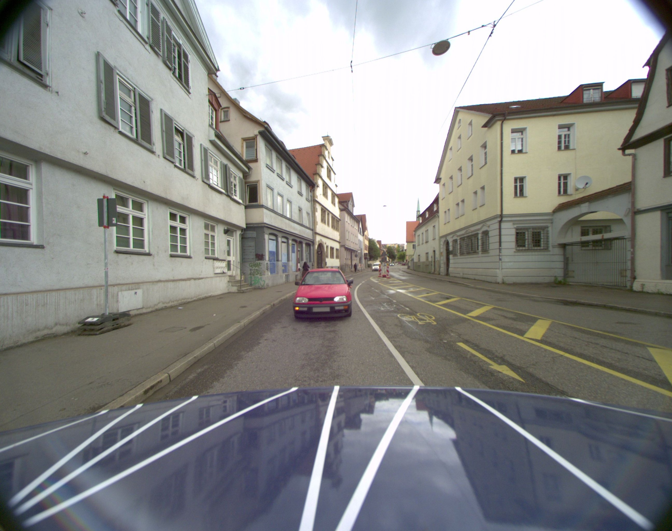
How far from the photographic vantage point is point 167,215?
26.7 feet

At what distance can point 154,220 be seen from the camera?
747 centimetres

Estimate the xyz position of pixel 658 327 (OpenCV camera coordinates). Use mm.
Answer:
(8091, 1494, 5942)

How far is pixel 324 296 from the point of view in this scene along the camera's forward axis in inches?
254

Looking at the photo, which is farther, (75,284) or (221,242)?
(221,242)

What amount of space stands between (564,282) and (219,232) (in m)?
19.8

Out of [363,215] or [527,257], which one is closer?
[527,257]

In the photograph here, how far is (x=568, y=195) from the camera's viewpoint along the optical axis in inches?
586

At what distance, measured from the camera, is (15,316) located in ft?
13.6

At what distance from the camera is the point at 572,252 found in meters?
15.0

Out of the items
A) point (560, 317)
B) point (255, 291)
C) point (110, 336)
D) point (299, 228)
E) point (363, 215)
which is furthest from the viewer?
point (363, 215)

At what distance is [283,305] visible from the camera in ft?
33.0

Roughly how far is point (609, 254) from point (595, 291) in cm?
526

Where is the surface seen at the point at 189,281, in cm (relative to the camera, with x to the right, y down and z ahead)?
(-570, 53, 910)

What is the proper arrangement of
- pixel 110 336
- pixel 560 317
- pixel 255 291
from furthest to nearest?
pixel 255 291, pixel 560 317, pixel 110 336

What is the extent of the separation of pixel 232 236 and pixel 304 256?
8.70m

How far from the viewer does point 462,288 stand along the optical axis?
15061 mm

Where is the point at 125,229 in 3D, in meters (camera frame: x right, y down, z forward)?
(-5.88, -1.07, 6.55)

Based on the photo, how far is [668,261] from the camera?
31.2 ft

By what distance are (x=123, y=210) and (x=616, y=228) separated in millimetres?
24686

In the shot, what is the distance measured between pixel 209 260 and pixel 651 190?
19217 mm

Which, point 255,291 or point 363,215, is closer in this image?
point 255,291

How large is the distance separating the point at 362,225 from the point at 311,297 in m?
50.8
